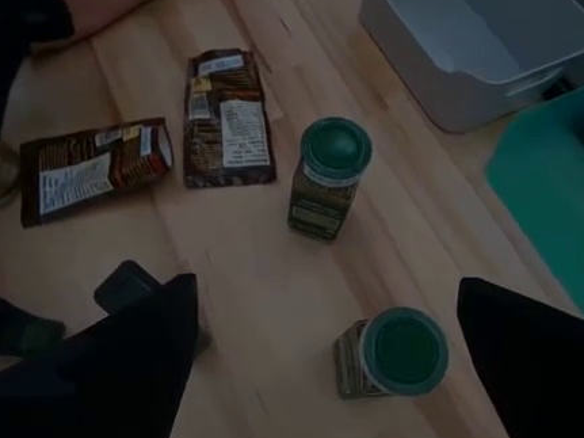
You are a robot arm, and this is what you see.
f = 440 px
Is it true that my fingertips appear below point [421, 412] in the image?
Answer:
nope
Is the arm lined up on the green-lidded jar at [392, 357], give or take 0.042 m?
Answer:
nope
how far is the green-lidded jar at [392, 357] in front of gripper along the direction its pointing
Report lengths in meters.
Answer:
about 0.089 m
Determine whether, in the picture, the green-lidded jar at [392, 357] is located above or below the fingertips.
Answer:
below
